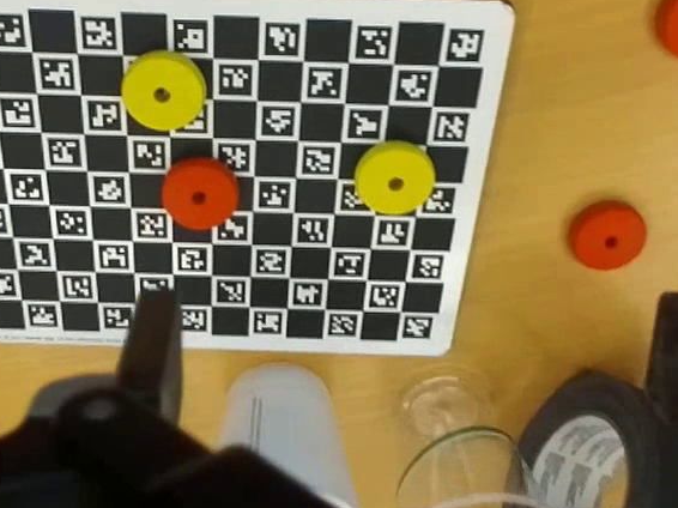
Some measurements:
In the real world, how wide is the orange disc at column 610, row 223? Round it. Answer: 4 cm
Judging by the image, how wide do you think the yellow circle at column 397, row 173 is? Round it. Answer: 4 cm
